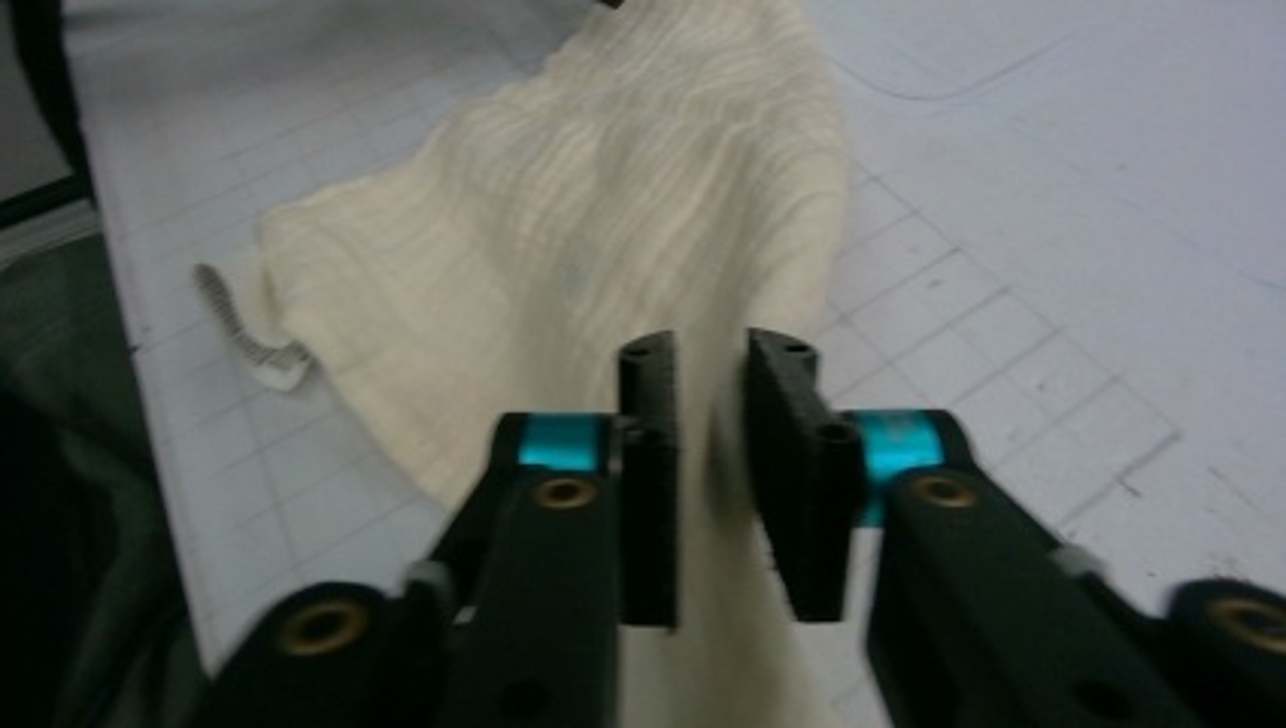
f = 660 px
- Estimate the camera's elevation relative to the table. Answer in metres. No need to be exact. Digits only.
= 0.17
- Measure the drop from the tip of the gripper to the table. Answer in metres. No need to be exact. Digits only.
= 0.07
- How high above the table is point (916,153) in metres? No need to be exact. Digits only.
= 0.00
